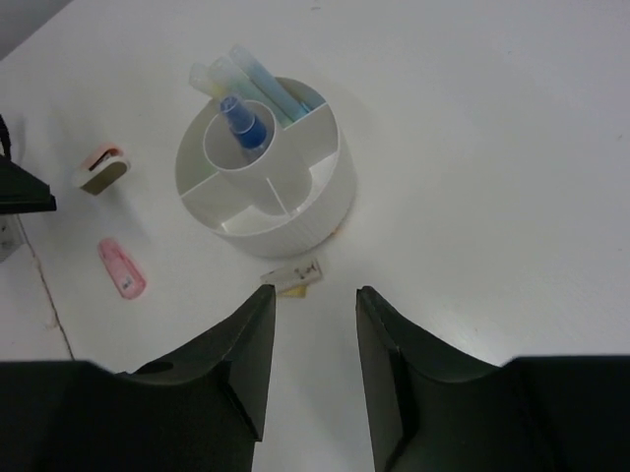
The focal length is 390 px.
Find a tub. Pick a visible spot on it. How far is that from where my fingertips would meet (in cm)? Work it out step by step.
Where the fingertips would meet: pixel (314, 297), depth ≈ 14.9 cm
Tub: pixel (296, 221), depth ≈ 29.8 cm
Forward = object depth - fingertip depth = 29.8 - 14.9 = 14.9 cm
Right of the fingertips ≈ -1.7 cm
Down from the fingertips ≈ -3.6 cm
Straight-line distance = sqrt(forward^2 + right^2 + down^2) = sqrt(14.9^2 + (-1.7)^2 + (-3.6)^2) = 15.4 cm
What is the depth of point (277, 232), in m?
0.303
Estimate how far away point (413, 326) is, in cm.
10.2
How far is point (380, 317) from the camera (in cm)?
11.0
